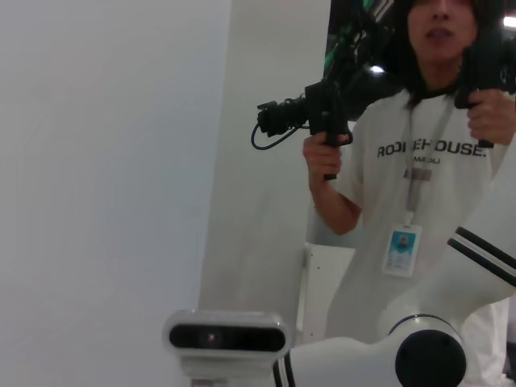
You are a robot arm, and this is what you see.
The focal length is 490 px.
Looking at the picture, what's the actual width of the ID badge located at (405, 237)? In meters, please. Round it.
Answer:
approx. 0.06 meters
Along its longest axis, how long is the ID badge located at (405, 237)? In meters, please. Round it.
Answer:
approx. 0.10 meters
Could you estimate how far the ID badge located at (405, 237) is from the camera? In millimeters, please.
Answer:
approx. 975 millimeters
